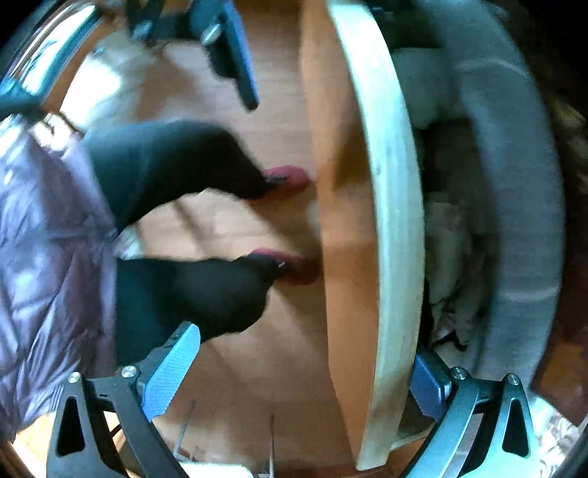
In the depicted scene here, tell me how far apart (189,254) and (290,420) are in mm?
850

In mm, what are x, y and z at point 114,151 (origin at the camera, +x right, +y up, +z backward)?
(-247, 143, -213)

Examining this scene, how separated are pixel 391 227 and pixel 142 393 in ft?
0.349

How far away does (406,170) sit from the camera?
2.57 inches

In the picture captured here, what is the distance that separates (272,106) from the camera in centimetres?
70.1

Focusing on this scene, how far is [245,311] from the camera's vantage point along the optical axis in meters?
0.347

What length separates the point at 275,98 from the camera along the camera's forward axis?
69.6cm

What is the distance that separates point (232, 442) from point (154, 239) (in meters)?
1.033

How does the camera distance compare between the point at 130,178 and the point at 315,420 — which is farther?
the point at 315,420

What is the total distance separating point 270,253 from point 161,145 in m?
0.479

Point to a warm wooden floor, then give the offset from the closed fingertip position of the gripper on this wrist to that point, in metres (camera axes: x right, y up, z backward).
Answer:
[239, 368], offset (-0.222, -0.416, -0.690)

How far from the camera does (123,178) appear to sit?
23.8 cm

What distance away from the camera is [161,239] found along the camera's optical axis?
74.5cm

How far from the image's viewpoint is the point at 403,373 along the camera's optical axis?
0.079 m

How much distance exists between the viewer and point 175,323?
25.7cm

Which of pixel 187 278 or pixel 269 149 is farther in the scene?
pixel 269 149

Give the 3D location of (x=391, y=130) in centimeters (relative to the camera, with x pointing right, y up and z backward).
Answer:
(3.3, 4.2, -6.3)

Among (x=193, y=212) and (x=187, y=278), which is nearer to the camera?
(x=187, y=278)
